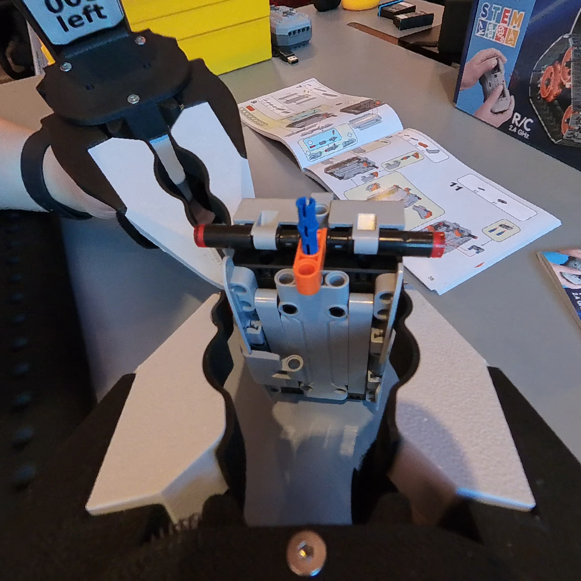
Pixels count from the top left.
Pixel (503,3) and pixel (285,452) differ in depth, and the closer of them is pixel (285,452).
Depth-wise, pixel (460,165) exceeds pixel (40,188) by 4.4cm.
From the camera's viewpoint, the farther of pixel (572,38) and pixel (163,532) is pixel (572,38).
Pixel (385,427) lies at roughly 7.5cm from the camera.
